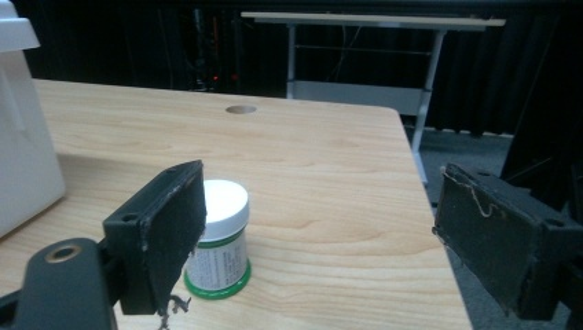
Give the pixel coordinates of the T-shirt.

T-shirt not visible.

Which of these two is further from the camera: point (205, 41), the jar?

Point (205, 41).

